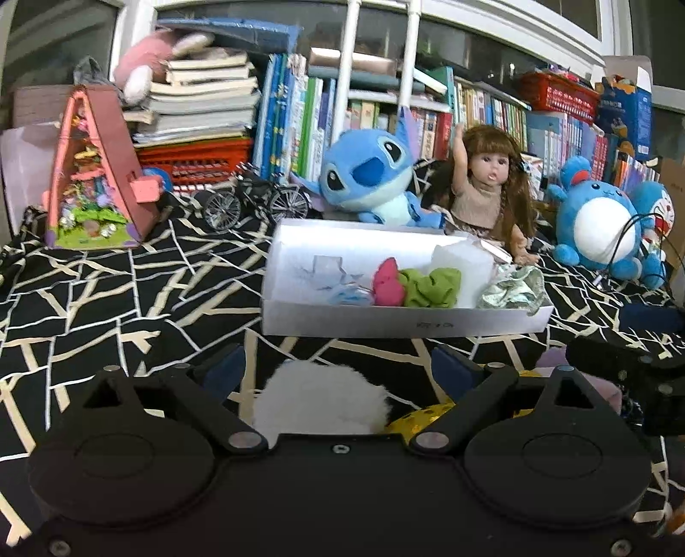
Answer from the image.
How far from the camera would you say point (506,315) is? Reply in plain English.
Depth: 27.8 cm.

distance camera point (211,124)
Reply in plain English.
Estimated at 44.0 cm.

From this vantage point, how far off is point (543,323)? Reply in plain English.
Estimated at 29.4 cm.

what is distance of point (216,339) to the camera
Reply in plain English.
Roughly 24.6 cm.

